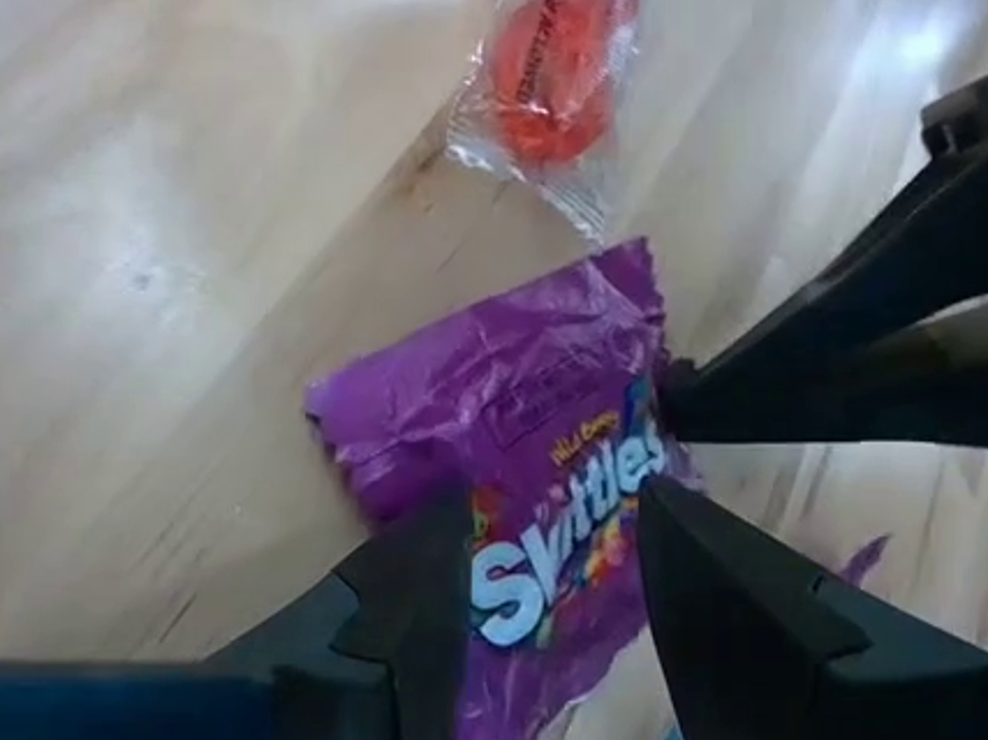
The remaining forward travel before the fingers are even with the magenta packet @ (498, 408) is 0.6 centimetres.
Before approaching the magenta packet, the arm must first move 1.0 centimetres to the left and 1.4 centimetres up.
